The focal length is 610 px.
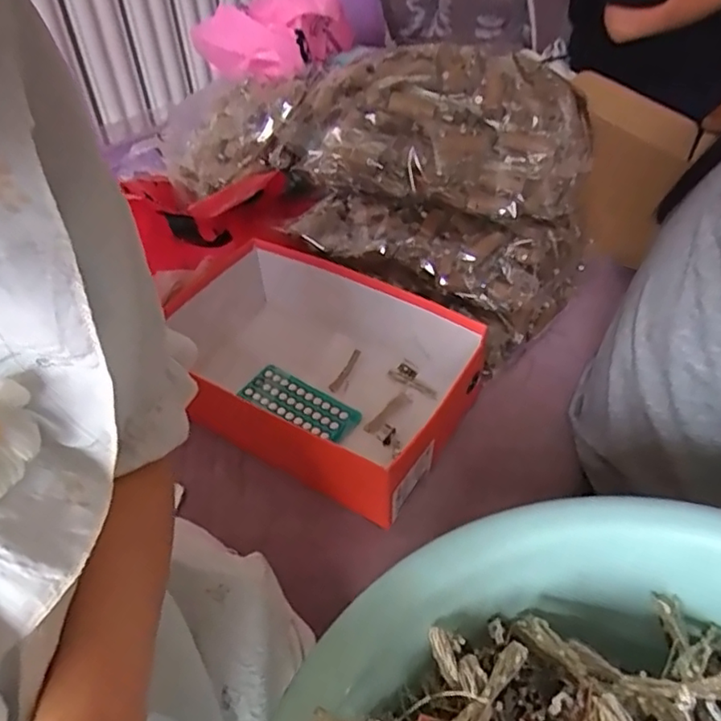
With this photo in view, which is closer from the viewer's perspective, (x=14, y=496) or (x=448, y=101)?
(x=14, y=496)

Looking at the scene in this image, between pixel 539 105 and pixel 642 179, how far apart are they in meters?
0.596

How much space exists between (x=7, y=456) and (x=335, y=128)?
0.535 metres

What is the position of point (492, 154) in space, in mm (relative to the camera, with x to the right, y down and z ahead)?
(139, -216, 643)

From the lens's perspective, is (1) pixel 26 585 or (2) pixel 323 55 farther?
(2) pixel 323 55

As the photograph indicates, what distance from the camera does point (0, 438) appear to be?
0.200 m

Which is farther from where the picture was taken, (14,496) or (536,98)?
(536,98)

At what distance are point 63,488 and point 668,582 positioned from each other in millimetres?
308

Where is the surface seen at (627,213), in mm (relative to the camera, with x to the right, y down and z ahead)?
(560, -308, 1283)

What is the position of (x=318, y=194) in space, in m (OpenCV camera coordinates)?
(-0.058, -0.227, 0.836)

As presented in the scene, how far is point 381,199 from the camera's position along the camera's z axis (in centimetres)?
70.8

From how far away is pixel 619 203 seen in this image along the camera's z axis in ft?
4.168

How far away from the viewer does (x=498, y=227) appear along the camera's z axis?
657mm

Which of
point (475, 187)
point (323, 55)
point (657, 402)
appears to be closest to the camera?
point (657, 402)

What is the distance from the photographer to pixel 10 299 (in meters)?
0.192

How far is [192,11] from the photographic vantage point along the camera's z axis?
1.205 meters

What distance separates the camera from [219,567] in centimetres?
39.7

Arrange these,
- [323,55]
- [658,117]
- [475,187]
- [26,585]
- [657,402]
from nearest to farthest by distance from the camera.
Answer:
[26,585], [657,402], [475,187], [323,55], [658,117]

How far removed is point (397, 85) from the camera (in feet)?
2.172

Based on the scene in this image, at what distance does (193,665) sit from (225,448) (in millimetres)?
258

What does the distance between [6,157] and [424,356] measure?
0.500 metres

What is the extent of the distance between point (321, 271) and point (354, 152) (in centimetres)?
13.2

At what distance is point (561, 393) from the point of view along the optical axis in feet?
2.238
